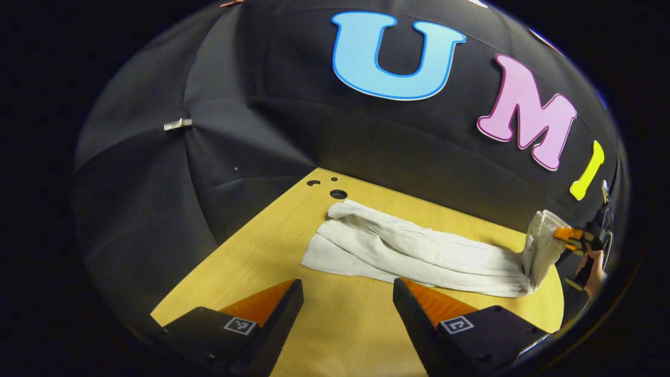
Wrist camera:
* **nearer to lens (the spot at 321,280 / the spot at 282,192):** spot at 321,280
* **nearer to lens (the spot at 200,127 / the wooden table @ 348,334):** wooden table @ 348,334
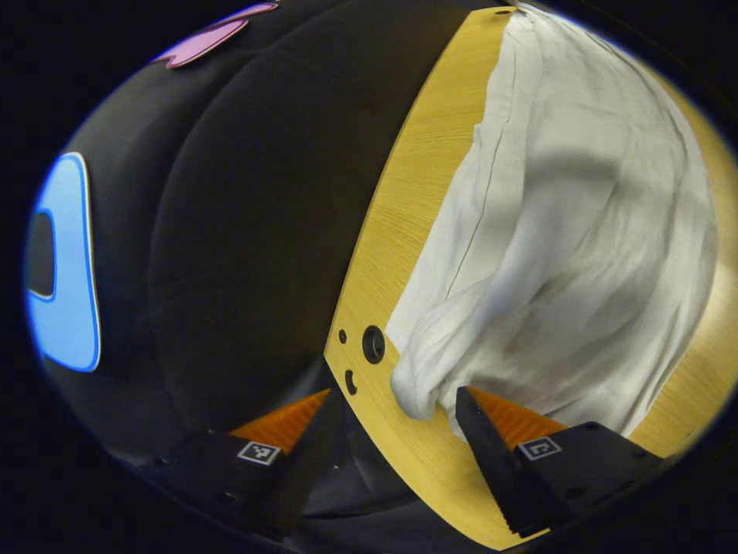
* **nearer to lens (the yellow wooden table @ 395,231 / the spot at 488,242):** spot at 488,242
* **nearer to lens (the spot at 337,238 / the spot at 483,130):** spot at 483,130
